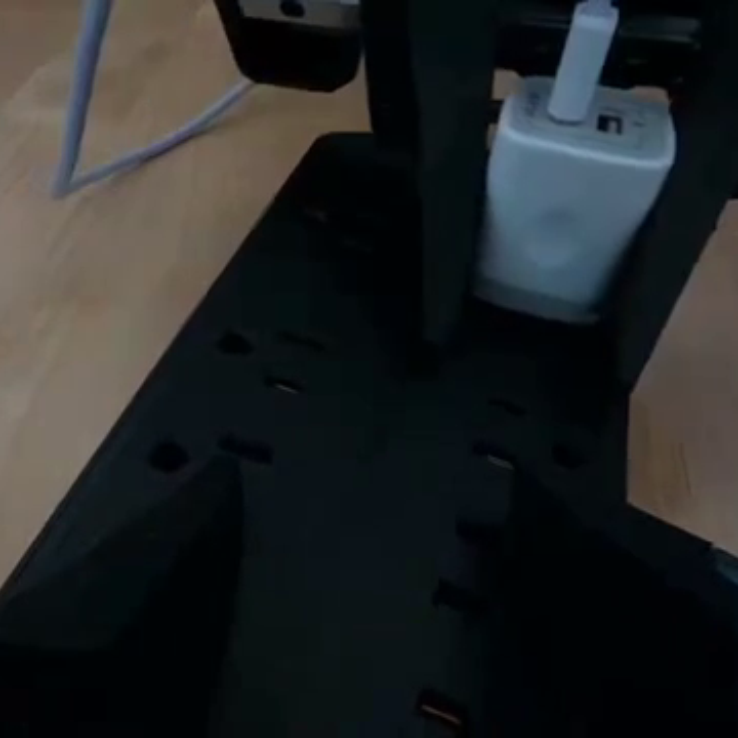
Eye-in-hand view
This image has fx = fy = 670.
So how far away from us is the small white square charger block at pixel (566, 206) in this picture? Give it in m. I'd estimate 0.105 m.
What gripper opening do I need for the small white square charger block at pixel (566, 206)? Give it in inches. 1.0 in, roughly.
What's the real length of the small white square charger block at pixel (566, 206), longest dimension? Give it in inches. Around 1.4 in, longest side.
